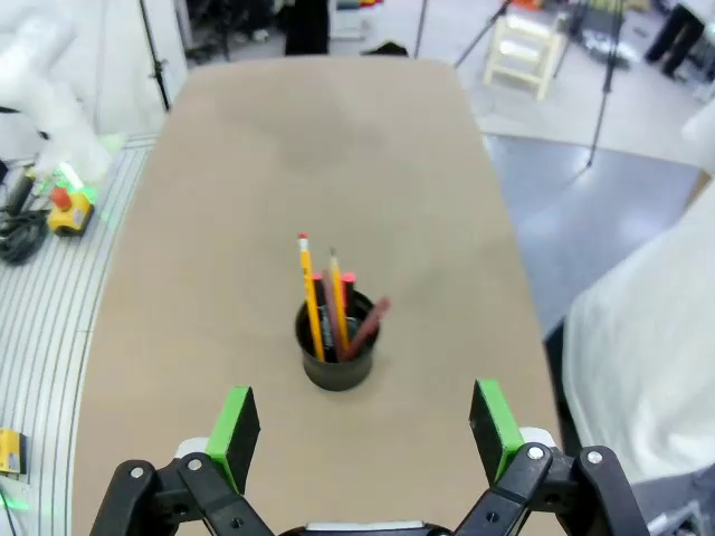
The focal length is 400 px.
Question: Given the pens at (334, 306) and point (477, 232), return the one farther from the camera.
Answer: point (477, 232)

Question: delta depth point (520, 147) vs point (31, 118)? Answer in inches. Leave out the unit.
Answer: 59.6

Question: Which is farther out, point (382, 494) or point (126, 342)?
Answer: point (126, 342)

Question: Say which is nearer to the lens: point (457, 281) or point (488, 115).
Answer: point (457, 281)

